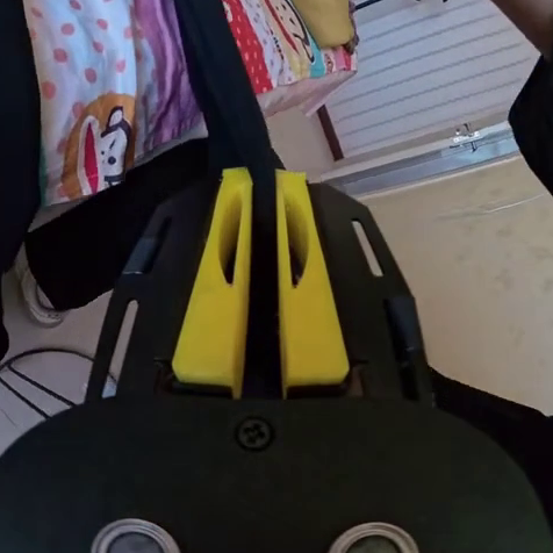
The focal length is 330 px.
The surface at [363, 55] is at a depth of 2048 millimeters.
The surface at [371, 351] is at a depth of 73 millimeters.
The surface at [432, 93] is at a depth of 2095 millimeters.
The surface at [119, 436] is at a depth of 54 millimeters.
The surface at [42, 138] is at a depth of 152 millimeters.
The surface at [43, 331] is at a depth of 772 millimeters.
